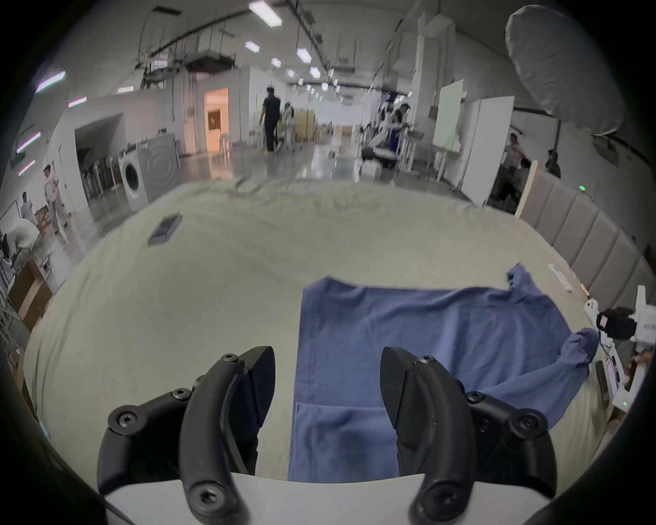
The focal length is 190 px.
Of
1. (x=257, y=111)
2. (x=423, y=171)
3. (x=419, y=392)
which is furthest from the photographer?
(x=257, y=111)

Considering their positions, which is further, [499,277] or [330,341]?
[499,277]

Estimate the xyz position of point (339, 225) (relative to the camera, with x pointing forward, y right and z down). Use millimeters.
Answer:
(461, 26, -92)

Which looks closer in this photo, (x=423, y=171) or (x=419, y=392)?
(x=419, y=392)

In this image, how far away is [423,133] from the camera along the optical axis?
2941mm

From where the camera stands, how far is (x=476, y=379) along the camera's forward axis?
178 millimetres

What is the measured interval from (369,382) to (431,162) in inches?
218.79

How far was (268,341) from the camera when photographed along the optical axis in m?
0.223

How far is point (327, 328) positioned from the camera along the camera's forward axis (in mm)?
241

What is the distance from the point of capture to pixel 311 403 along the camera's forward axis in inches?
6.60

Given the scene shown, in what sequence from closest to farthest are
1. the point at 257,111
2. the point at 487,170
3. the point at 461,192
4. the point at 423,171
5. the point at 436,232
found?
the point at 436,232 → the point at 487,170 → the point at 461,192 → the point at 423,171 → the point at 257,111

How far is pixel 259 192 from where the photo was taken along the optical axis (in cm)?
61.9

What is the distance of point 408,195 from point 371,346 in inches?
26.41

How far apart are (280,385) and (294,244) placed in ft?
0.881

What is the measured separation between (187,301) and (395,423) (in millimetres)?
316

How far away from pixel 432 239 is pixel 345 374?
39.8 centimetres

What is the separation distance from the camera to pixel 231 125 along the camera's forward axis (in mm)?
4916

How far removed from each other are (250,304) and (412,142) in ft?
14.558

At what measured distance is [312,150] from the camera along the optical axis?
469.4 centimetres

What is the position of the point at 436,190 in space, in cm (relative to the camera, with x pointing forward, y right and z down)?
(271.9, 176.2, -118.5)

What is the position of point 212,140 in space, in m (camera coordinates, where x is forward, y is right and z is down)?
(5.135, -4.049, -4.301)

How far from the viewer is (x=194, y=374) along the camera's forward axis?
17.2cm

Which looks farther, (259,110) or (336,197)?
(259,110)
